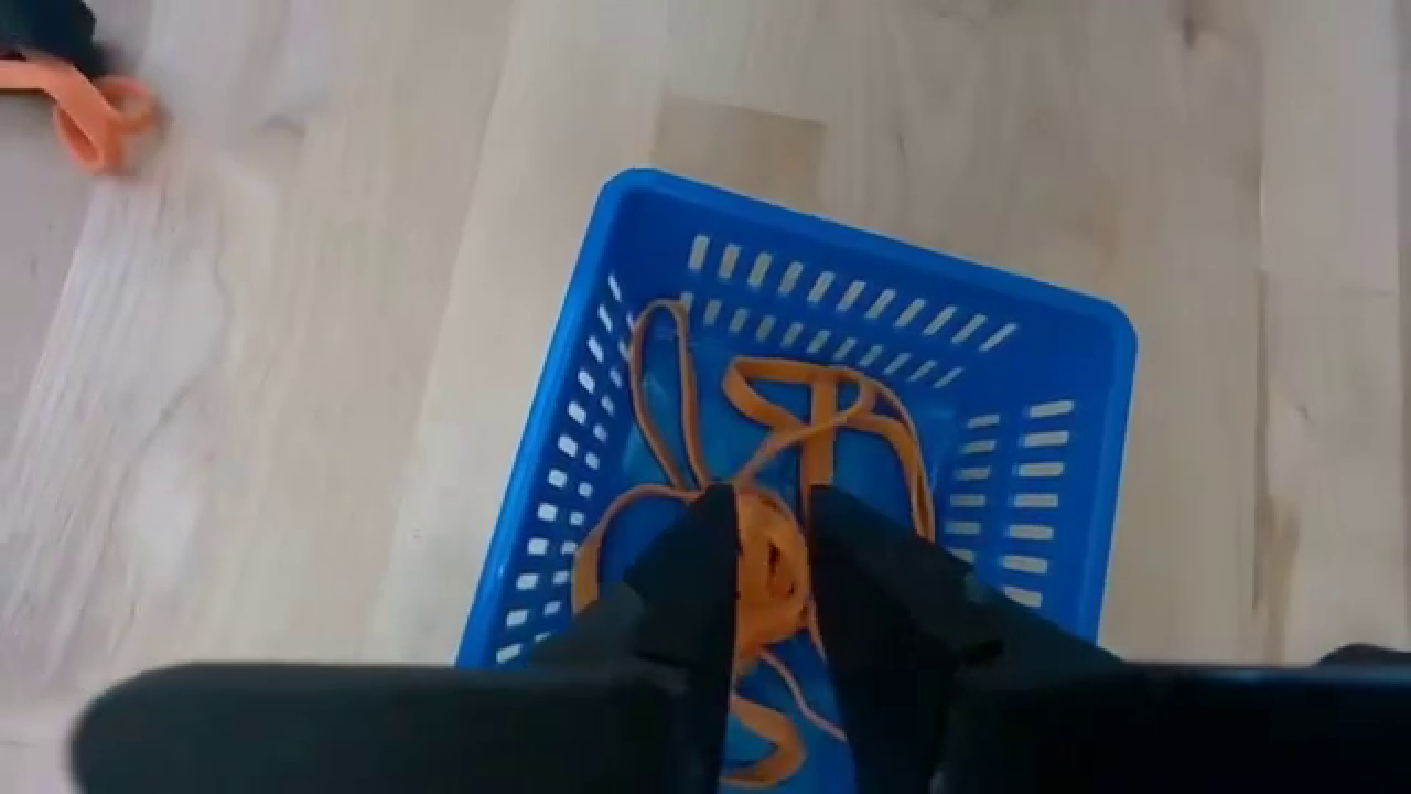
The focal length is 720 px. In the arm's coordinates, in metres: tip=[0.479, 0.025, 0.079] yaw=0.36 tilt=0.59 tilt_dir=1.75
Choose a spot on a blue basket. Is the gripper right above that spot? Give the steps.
Blue basket: pixel (1002, 351)
Spot straight below the gripper: (716, 547)
Error right in the picture: about 0.062 m
Error up in the picture: about 0.043 m
Picture right, in the arm's axes = (cos(yaw), sin(yaw)) = (cos(0.36), sin(0.36)) = (0.936, 0.352)
Picture up, in the arm's axes = (-sin(yaw), cos(yaw)) = (-0.352, 0.936)
Move = error right * picture right + error up * picture up = 0.062 * (0.936, 0.352) + 0.043 * (-0.352, 0.936) = (0.043, 0.062) m
Target = tip + move = (0.479, 0.025) + (0.043, 0.062) = (0.522, 0.087) m
Distance to move = sqrt(0.043^2 + 0.062^2) = 0.075 m
Lined up (within 0.02 m)? 0.075 >= 0.02, so no
